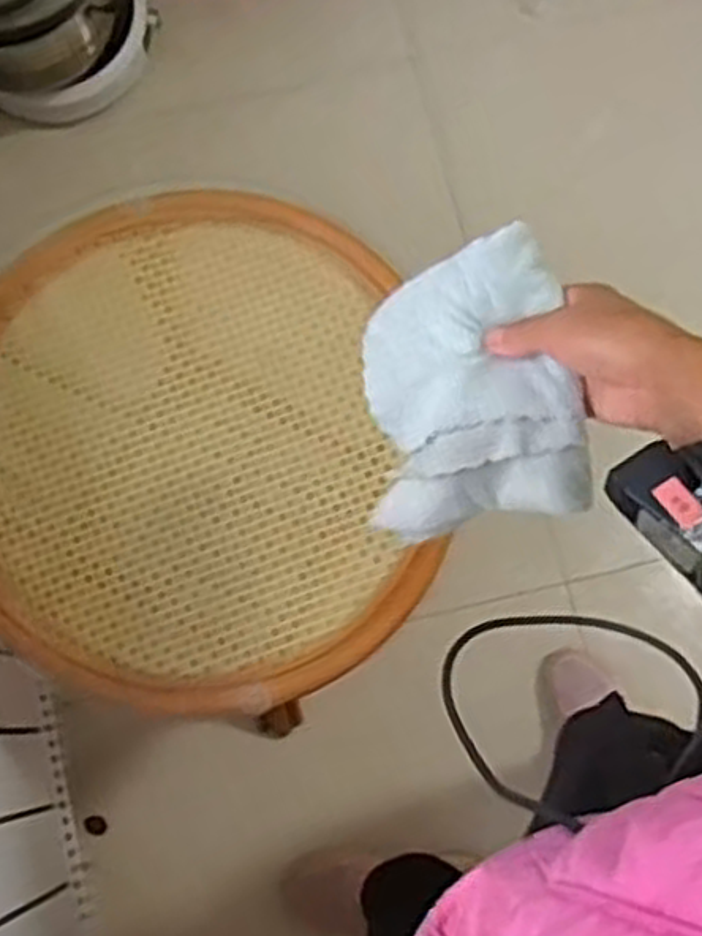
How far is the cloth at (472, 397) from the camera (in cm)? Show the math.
Edge pixels: (504, 226), (504, 513)
Actual span ≈ 16.5 cm
Apparent span = 513 − 226 = 287 px
Focal length ≈ 1070 px
Distance = focal length × actual span / apparent span = 1070 × 16.5 / 287 = 61.5 cm
